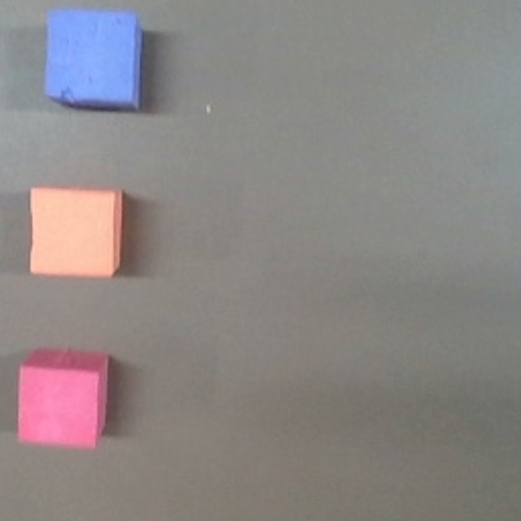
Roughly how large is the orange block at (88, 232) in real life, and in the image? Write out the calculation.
Real span ≈ 6.2 cm
Edges: (33, 230), (120, 234)
Span in the image = √((120 - 33)² + (234 - 230)²) = 87 px
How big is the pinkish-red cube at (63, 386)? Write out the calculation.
Real span ≈ 7.4 cm
Edges: (60, 444), (65, 349)
Span in the image = √((65 - 60)² + (444 - 349)²) = 95 px
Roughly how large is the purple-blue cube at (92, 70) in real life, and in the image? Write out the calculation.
Real span ≈ 6.3 cm
Edges: (91, 106), (95, 10)
Span in the image = √((95 - 91)² + (106 - 10)²) = 96 px
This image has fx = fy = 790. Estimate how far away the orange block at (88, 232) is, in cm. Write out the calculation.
Depth = focal length · real span / span in the image = 790 · 6.2 / 87 = 56.3 cm
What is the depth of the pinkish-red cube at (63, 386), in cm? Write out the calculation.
Depth = focal length · real span / span in the image = 790 · 7.4 / 95 = 61.5 cm
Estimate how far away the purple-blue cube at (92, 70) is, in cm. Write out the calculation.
Depth = focal length · real span / span in the image = 790 · 6.3 / 96 = 51.8 cm
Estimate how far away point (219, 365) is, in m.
0.630
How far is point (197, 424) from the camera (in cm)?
64.0
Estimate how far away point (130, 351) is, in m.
0.632
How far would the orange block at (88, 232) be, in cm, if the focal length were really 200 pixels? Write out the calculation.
Depth = focal length · real span / span in the image = 200 · 6.2 / 87 = 14.3 cm
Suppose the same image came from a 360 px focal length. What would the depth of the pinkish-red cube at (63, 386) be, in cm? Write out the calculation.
Depth = focal length · real span / span in the image = 360 · 7.4 / 95 = 28.0 cm
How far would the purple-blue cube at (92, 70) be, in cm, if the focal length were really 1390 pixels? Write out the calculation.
Depth = focal length · real span / span in the image = 1390 · 6.3 / 96 = 91.2 cm
